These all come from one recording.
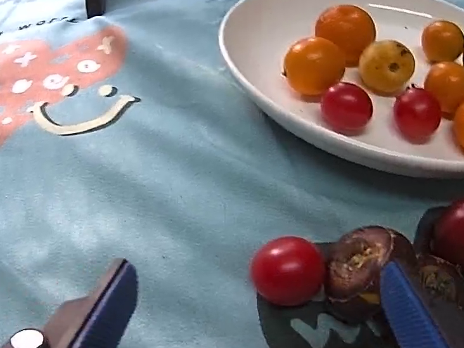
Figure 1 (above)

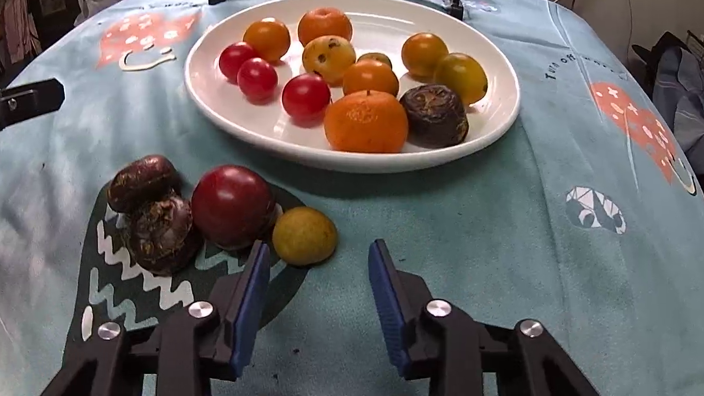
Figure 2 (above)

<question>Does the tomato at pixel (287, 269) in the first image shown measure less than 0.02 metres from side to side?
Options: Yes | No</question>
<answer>No</answer>
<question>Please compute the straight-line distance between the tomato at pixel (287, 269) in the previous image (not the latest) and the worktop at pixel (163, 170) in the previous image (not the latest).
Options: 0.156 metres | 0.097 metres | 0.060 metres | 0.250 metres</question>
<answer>0.097 metres</answer>
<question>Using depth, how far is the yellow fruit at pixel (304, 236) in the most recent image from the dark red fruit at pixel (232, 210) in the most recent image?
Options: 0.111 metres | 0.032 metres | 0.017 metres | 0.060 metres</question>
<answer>0.032 metres</answer>
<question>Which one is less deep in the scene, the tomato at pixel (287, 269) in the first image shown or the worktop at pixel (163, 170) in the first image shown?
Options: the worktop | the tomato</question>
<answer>the tomato</answer>
